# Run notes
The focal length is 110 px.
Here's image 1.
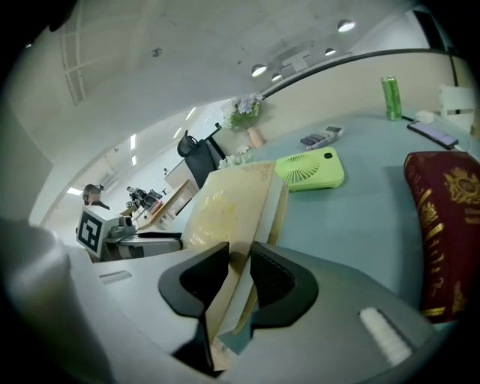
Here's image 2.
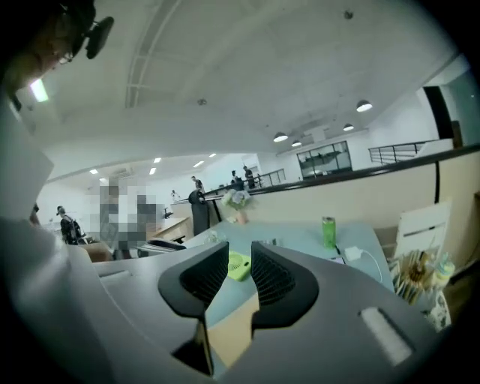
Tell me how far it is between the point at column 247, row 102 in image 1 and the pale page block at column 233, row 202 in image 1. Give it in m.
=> About 0.609 metres.
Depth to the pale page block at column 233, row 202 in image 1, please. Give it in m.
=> Around 0.128 metres.
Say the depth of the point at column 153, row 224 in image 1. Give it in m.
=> It's roughly 0.956 metres from the lens.
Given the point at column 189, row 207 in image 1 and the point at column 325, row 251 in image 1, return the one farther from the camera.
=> The point at column 189, row 207 in image 1, I'd say.
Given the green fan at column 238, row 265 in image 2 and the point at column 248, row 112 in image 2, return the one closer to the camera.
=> The green fan at column 238, row 265 in image 2 is closer to the camera.
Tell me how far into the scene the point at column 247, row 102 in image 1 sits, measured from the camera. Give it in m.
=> The point at column 247, row 102 in image 1 sits about 0.514 metres away.
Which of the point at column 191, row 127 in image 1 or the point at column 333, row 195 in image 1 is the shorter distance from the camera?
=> The nearer one is the point at column 333, row 195 in image 1.
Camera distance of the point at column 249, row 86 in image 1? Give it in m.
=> Looks like 4.375 metres.
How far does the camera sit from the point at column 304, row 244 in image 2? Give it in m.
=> It's 0.483 metres away.
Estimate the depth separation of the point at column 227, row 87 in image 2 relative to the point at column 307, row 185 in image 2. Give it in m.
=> Just about 1.653 metres.
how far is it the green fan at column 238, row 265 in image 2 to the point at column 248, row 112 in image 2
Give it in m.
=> Around 4.142 metres, point to point.
